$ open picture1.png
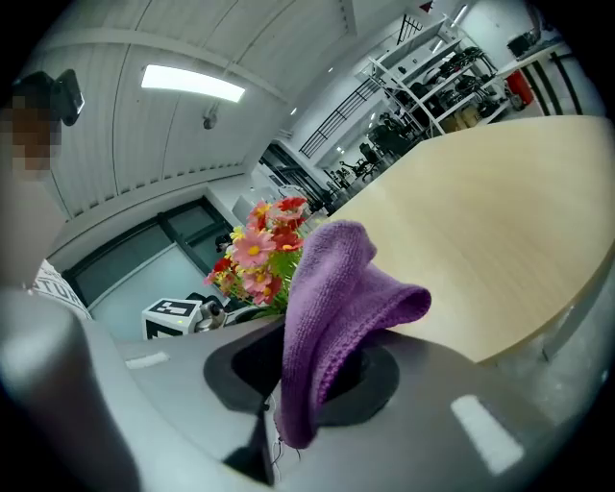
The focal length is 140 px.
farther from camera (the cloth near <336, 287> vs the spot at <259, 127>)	The spot at <259, 127>.
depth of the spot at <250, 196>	2.25 metres.
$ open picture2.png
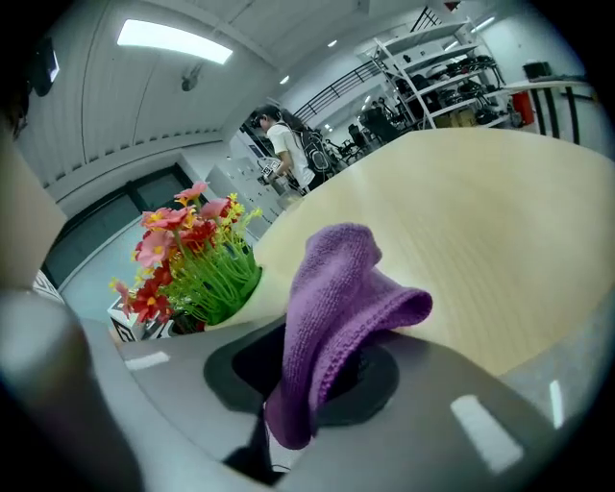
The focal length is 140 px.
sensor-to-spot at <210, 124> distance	2.06 metres.
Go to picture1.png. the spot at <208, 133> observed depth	1.64 metres.
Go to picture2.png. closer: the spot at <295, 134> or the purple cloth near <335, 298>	The purple cloth near <335, 298>.
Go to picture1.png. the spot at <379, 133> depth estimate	1.58 metres.
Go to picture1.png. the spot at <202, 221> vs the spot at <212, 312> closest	The spot at <212, 312>.
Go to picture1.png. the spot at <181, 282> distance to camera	1.63 metres.
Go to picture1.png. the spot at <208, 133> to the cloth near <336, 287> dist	2.75 metres.
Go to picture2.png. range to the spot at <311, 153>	1.02 metres.
